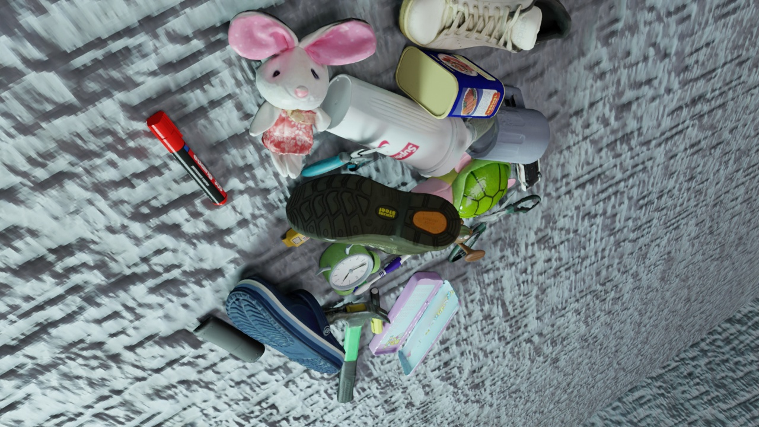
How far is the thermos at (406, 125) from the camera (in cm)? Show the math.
Edges: (323, 101), (462, 155)
Physical span parallel to the image plane ≈ 20.0 cm
Span in pixels = √((462 - 323)² + (155 - 101)²) = 149 px
Focal length ≈ 540 px
Depth = focal length × physical span / span in pixels = 540 × 20.0 / 149 = 72.5 cm
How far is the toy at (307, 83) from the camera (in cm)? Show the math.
Edges: (284, 23), (284, 177)
Physical span parallel to the image plane ≈ 17.4 cm
Span in pixels = 177 - 23 = 154 px
Depth = focal length × physical span / span in pixels = 540 × 17.4 / 154 = 61.0 cm
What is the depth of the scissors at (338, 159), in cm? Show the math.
Edges: (303, 168), (382, 148)
Physical span parallel to the image plane ≈ 10.6 cm
Span in pixels = √((382 - 303)² + (168 - 148)²) = 81 px
Depth = focal length × physical span / span in pixels = 540 × 10.6 / 81 = 70.7 cm
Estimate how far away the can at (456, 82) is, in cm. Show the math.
Edges: (395, 75), (504, 97)
Physical span parallel to the image plane ≈ 14.3 cm
Span in pixels = √((504 - 395)² + (97 - 75)²) = 111 px
Depth = focal length × physical span / span in pixels = 540 × 14.3 / 111 = 69.6 cm
